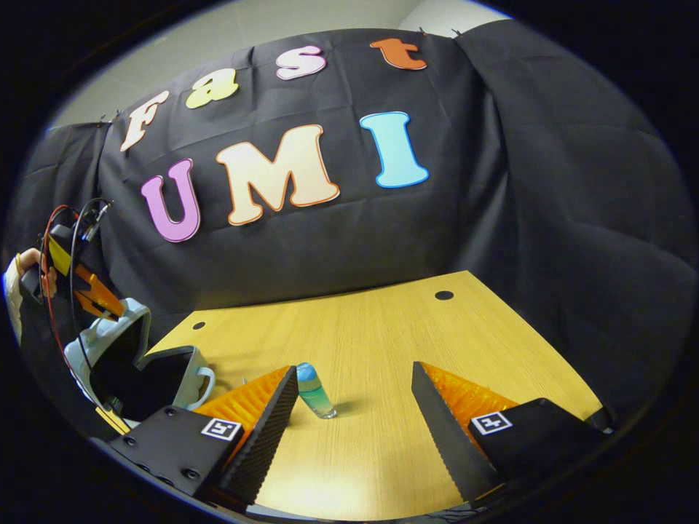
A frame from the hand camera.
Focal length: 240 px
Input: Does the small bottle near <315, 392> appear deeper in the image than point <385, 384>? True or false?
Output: False
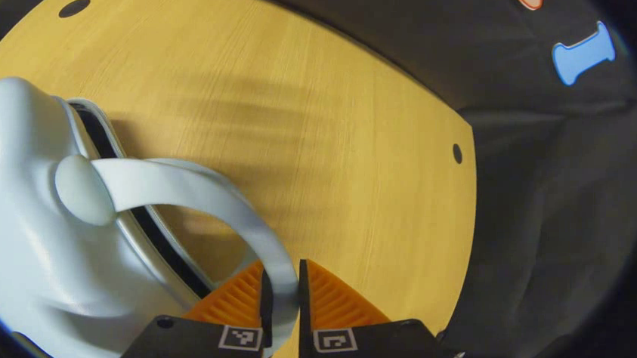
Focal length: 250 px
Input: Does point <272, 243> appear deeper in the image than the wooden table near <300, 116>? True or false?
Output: False
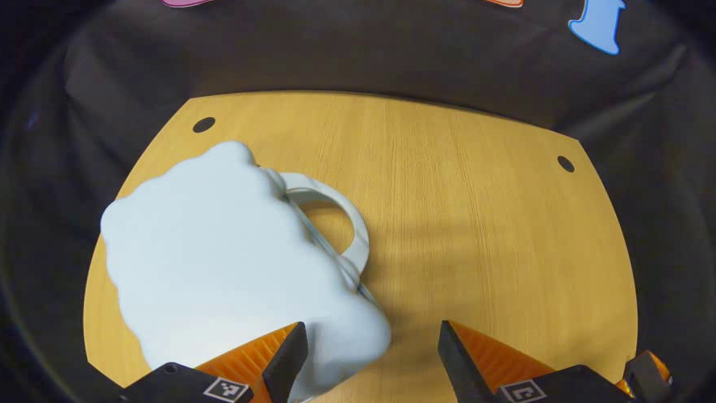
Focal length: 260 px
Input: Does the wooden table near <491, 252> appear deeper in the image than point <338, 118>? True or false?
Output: False
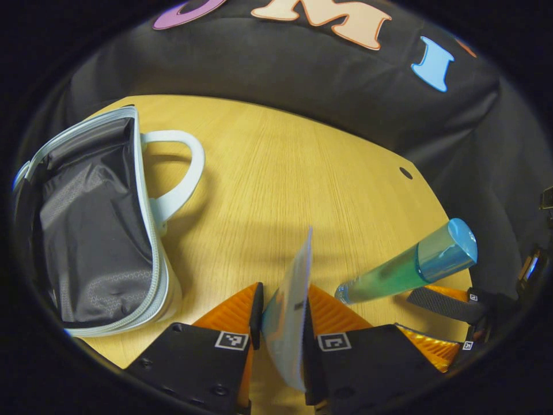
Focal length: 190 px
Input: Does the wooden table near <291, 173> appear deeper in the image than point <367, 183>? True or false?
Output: False
